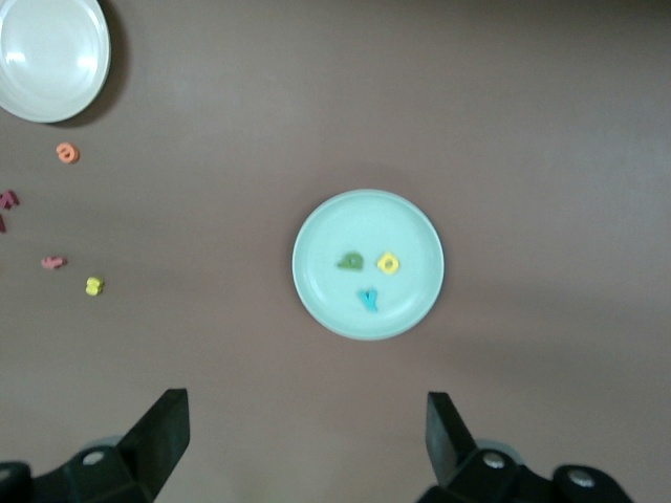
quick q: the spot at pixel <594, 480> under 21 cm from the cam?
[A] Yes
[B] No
[A] Yes
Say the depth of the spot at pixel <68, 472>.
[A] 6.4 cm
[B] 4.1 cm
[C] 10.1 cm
[C] 10.1 cm
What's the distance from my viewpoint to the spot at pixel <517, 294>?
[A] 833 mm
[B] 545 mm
[B] 545 mm
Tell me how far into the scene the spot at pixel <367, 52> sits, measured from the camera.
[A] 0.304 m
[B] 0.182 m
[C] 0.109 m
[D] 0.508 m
[D] 0.508 m
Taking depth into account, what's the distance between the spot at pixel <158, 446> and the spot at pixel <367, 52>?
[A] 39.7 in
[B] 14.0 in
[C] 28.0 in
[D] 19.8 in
[D] 19.8 in
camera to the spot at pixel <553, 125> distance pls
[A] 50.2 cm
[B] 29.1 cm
[A] 50.2 cm
